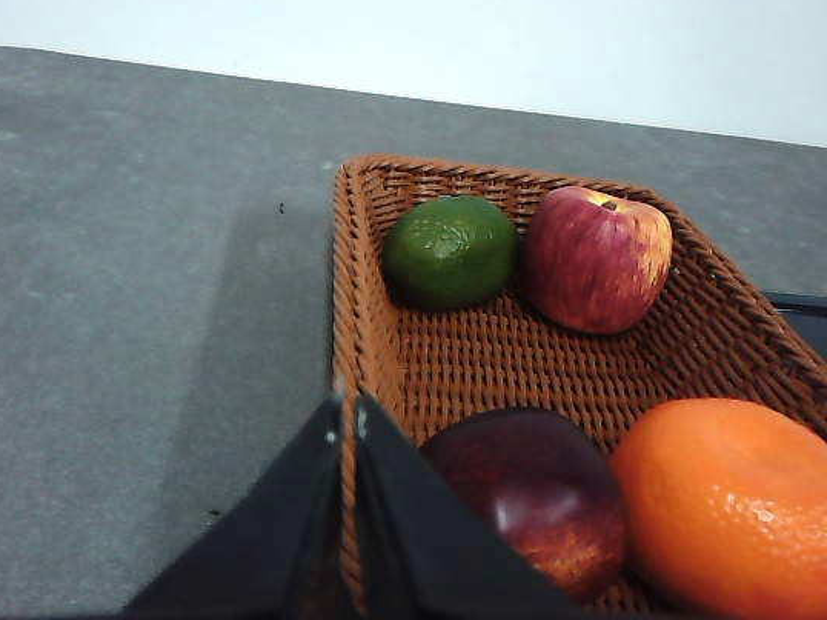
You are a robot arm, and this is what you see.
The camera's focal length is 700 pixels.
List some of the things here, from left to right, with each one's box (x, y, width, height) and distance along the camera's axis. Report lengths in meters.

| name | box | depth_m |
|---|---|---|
| brown wicker basket | [334, 154, 493, 454] | 0.331 |
| red apple | [421, 409, 205, 193] | 0.202 |
| red apple | [523, 186, 149, 148] | 0.335 |
| orange fruit | [610, 398, 217, 222] | 0.209 |

